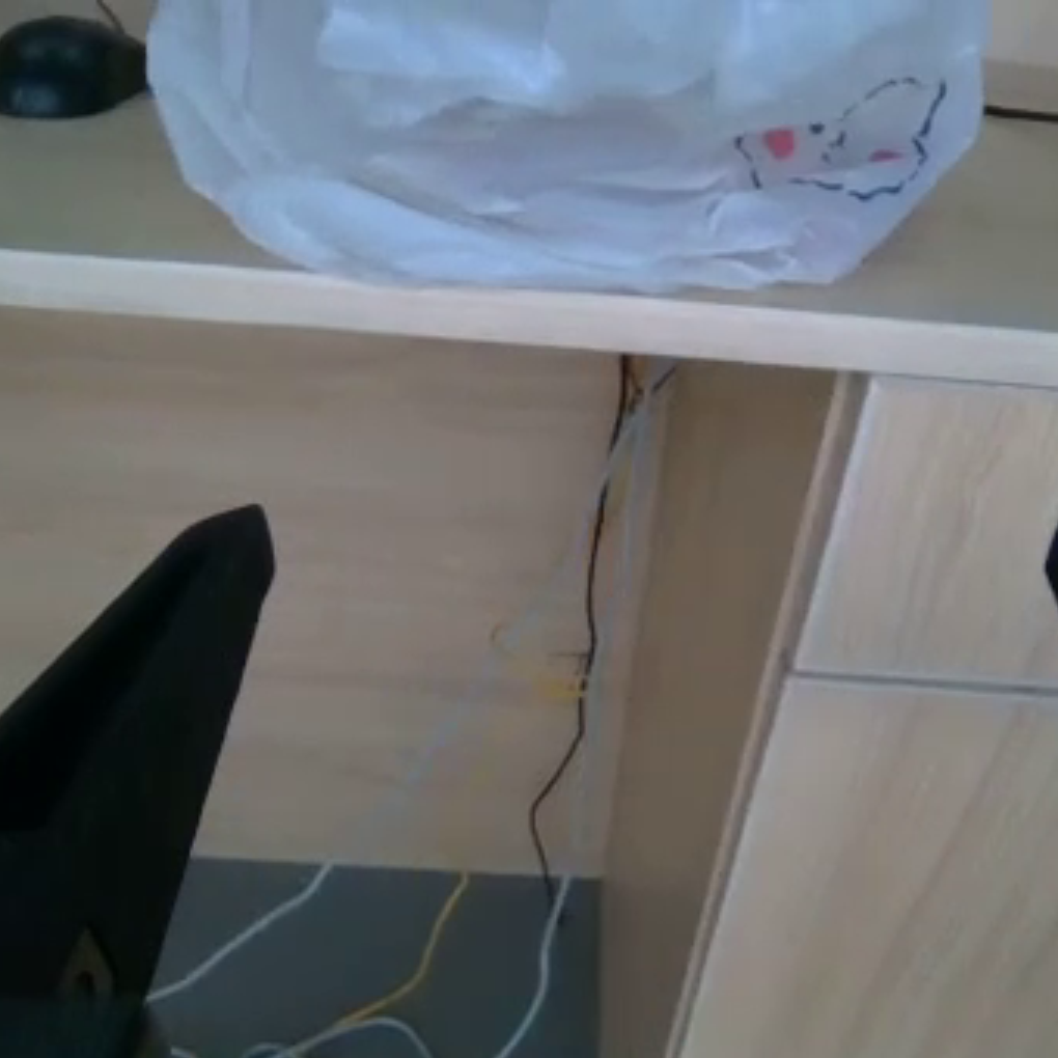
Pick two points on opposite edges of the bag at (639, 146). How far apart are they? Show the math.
Real span ~ 25.6 cm
Opposite edges: (172, 146), (969, 146)
Span in pixels = 969 - 172 = 797 px
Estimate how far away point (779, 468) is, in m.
0.387
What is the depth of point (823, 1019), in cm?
53.7
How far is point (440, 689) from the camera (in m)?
0.998
